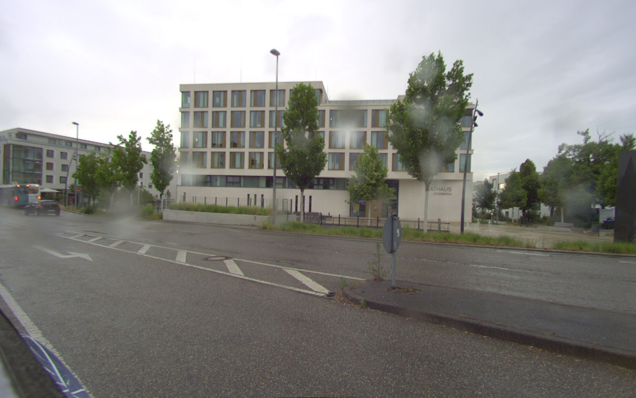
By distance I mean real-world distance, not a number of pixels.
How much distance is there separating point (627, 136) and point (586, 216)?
36908mm

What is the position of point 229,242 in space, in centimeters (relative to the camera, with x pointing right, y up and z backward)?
(-310, -162, -1225)

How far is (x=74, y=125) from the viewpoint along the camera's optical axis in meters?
38.1

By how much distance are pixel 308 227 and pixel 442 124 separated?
8.24 meters

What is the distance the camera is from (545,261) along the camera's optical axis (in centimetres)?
862

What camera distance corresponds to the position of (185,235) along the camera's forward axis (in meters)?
15.4

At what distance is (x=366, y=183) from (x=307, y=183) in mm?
10612

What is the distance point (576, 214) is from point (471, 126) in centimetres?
4935

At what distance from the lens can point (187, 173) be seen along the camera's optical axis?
5500cm

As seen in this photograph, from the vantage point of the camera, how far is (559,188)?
33.1 m

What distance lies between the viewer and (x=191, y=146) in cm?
5496

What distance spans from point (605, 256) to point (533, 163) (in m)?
73.3

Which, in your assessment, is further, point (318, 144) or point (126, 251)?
point (318, 144)

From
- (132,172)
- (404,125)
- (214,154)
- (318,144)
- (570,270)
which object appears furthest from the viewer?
(214,154)

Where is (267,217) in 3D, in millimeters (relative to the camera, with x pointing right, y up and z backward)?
(-2570, -1097, -18782)

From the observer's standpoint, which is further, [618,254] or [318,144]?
[318,144]

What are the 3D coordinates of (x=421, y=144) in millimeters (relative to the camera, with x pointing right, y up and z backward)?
(5051, 2425, -15387)

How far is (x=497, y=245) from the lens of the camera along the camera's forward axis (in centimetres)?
1152

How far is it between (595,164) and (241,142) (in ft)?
181

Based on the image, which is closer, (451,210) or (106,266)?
(106,266)

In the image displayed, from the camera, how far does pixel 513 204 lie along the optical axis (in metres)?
44.2

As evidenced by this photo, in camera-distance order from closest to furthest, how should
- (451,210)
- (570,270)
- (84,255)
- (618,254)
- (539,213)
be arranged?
(570,270)
(84,255)
(618,254)
(451,210)
(539,213)

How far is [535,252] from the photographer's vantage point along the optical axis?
1028 centimetres
